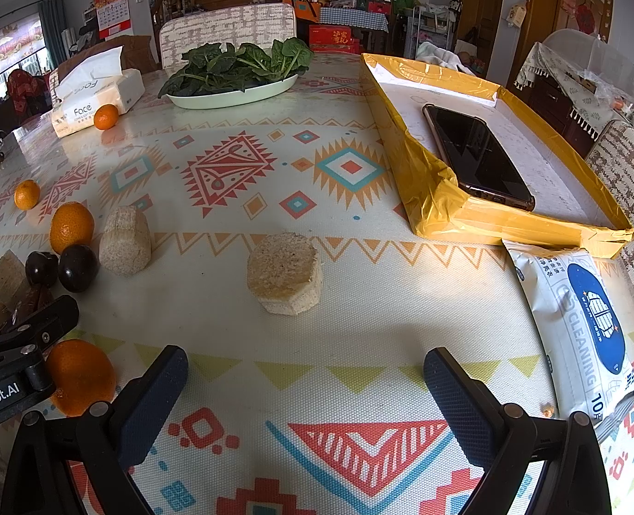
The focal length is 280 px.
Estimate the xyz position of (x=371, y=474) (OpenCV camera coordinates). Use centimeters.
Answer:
(2.2, 8.3, 8.4)

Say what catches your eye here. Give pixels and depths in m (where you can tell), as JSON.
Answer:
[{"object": "phone", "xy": [476, 156], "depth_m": 0.205}, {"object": "wipes pack", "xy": [587, 331]}, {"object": "spinach plate", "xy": [236, 91], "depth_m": 0.254}, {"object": "yellow tray", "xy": [429, 206], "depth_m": 0.137}, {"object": "sugarcane chunk", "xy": [284, 278], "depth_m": 0.113}, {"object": "tissue pack", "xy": [93, 96], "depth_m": 0.251}]

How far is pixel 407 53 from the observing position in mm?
2840

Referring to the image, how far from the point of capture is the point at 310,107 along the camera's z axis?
0.896ft

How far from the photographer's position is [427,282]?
0.141m

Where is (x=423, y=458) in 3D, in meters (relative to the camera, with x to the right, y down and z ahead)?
(0.044, 0.080, 0.087)

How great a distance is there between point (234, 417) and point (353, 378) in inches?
2.03

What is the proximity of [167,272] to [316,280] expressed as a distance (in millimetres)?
84

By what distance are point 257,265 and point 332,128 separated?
177 mm

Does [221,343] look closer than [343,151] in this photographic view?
Yes

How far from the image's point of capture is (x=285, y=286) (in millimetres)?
111

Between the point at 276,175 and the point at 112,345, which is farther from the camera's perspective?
the point at 276,175

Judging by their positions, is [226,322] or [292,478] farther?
[226,322]

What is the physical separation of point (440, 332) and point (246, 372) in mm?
91

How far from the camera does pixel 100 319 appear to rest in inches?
4.64

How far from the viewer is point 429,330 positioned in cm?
12.4

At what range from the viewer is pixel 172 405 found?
87mm

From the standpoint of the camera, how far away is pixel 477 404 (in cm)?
6.7
